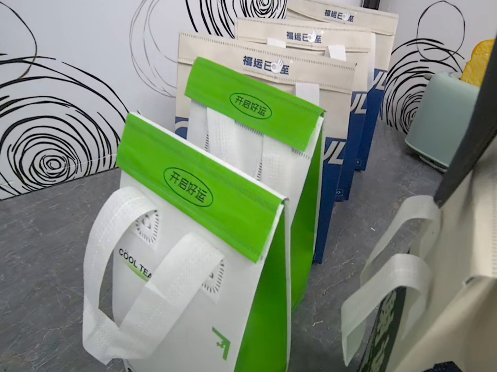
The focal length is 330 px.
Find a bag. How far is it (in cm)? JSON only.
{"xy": [189, 228], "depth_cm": 18.4}
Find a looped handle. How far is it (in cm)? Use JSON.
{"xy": [130, 341], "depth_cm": 20.2}
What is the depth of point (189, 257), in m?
0.174
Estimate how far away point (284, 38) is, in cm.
46.3
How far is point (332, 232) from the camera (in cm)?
54.5
